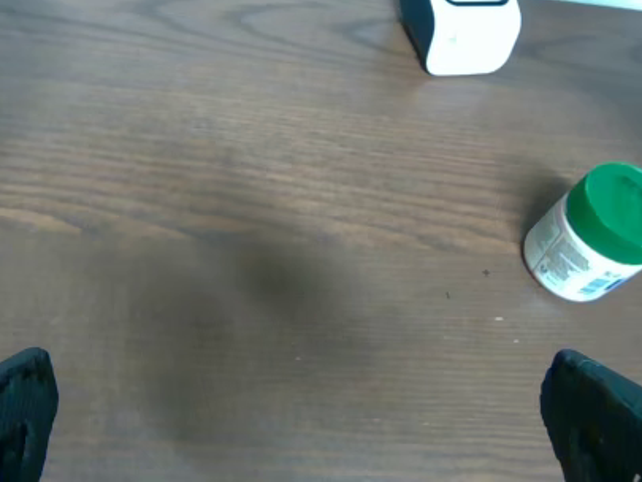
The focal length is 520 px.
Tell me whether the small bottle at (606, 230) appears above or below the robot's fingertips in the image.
above
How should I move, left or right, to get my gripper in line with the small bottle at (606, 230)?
right
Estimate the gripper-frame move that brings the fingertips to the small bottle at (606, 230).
0.189 m right; 0.084 m down; 0.201 m forward
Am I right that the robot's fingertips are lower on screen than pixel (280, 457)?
no
